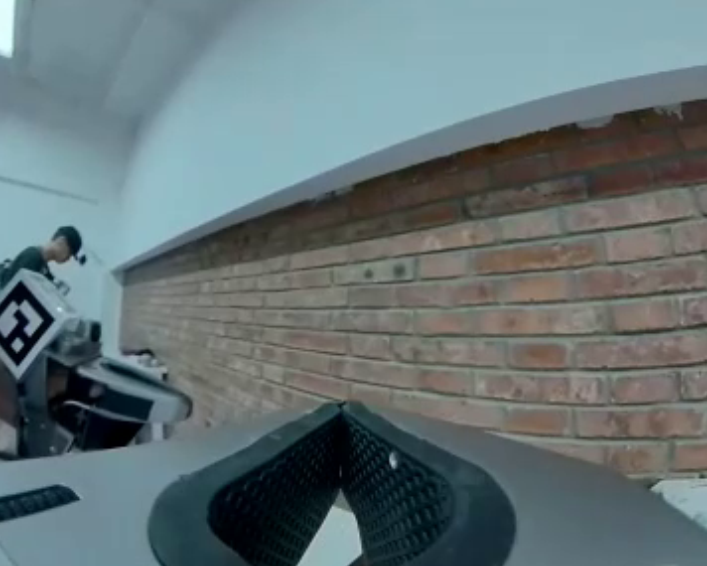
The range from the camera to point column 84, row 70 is 70.5 in.
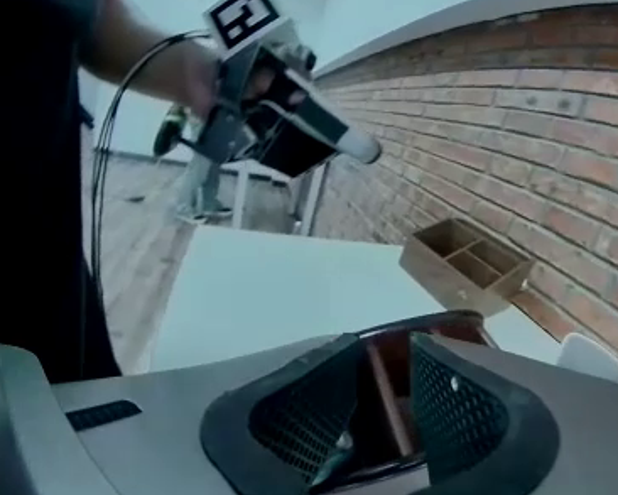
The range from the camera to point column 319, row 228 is 70.8 in.
